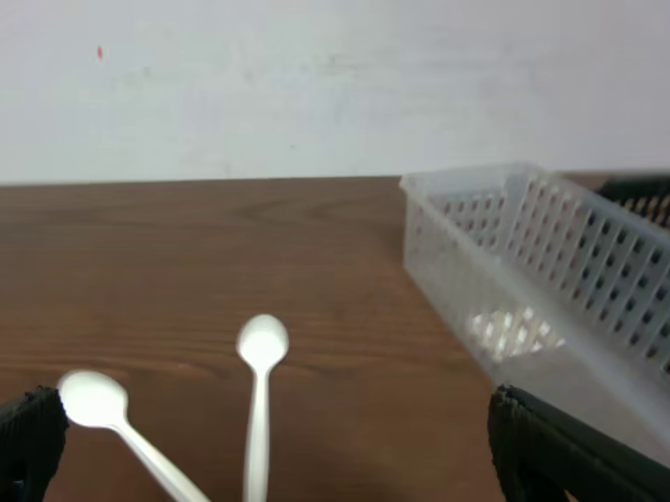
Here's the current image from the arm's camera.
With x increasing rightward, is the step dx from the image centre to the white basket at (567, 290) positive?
yes
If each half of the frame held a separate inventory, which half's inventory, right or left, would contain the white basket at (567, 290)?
right
